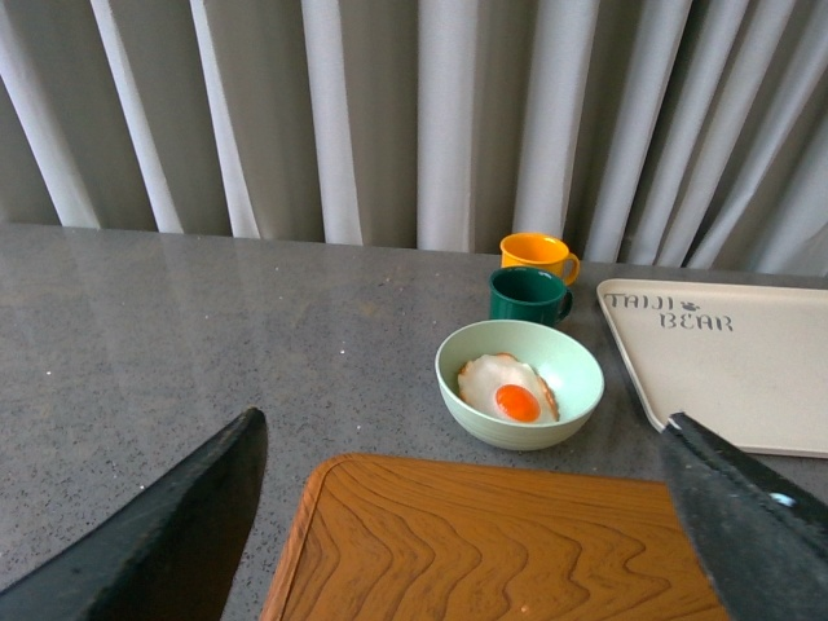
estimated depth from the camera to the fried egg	16.5 inches
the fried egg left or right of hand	Right
